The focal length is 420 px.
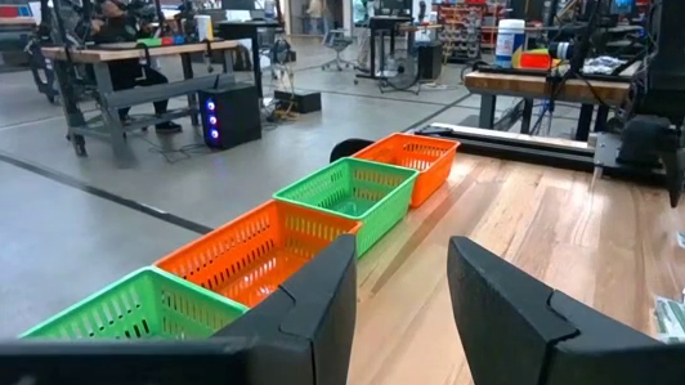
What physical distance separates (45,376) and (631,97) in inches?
29.31

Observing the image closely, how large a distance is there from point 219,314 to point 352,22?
5569 millimetres

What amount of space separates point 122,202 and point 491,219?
257.6cm

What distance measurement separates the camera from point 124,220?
2.36 m

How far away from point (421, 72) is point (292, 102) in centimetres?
195.4

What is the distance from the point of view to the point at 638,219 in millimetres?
497

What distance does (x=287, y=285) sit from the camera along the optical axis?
77 mm

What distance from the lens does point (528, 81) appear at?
1535 millimetres

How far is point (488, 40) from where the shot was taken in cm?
563.8

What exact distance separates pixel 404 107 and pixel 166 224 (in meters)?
3.05

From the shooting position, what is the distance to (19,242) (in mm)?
2190

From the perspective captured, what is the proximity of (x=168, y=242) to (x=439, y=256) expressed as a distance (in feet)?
6.44

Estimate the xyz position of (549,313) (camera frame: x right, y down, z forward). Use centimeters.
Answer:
(3.3, 1.9, 6.4)

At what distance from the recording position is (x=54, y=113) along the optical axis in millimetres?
4598

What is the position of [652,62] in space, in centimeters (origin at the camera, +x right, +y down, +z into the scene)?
(43.6, -18.3, 55.2)

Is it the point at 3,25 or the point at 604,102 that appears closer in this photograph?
the point at 604,102

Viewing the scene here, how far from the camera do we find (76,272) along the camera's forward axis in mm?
1925

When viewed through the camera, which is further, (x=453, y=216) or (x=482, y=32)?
(x=482, y=32)

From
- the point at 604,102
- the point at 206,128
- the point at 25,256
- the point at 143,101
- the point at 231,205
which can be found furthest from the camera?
the point at 206,128

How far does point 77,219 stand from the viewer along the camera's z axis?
2.40 meters

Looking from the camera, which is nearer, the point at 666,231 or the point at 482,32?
the point at 666,231

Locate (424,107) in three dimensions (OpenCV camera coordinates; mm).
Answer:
(907, -938, 4552)

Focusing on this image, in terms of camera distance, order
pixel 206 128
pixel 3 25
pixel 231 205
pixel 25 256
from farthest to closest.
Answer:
1. pixel 3 25
2. pixel 206 128
3. pixel 231 205
4. pixel 25 256
